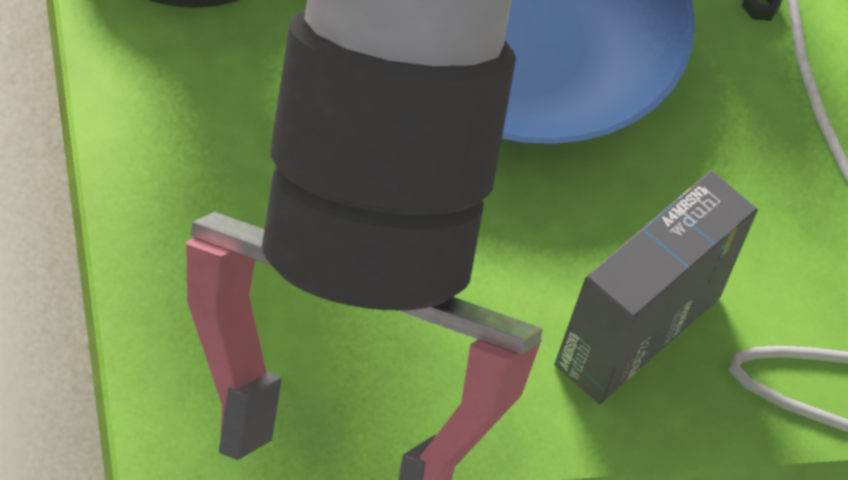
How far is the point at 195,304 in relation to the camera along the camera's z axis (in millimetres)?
1091

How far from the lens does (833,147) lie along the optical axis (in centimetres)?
146.0

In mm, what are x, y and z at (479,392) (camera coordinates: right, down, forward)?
(18, 50, 1045)

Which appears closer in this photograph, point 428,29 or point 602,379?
point 428,29

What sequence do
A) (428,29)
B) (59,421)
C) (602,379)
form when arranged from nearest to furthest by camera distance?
(428,29) → (602,379) → (59,421)

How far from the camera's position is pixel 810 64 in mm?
1490

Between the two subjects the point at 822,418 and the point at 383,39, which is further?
the point at 822,418

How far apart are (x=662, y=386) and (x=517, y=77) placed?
0.17m

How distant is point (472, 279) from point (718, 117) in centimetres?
15.3

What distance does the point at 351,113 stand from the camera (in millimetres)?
1013

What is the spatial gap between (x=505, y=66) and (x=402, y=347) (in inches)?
14.03

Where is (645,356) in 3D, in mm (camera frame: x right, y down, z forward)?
(95, 50, 1372)

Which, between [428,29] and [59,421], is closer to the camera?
[428,29]

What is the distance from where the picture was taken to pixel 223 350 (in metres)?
1.09

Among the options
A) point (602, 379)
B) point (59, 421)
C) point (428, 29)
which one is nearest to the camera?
point (428, 29)

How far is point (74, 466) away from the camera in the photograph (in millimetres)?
2032

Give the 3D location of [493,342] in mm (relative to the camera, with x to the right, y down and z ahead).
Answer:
(23, 34, 1044)

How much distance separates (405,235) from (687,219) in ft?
1.09

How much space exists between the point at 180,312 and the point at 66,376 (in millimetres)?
721

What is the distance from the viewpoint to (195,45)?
1.44 m

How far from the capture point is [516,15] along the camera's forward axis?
1.47 m

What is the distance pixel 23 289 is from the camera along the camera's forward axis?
6.889 feet

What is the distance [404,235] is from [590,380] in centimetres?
34.6
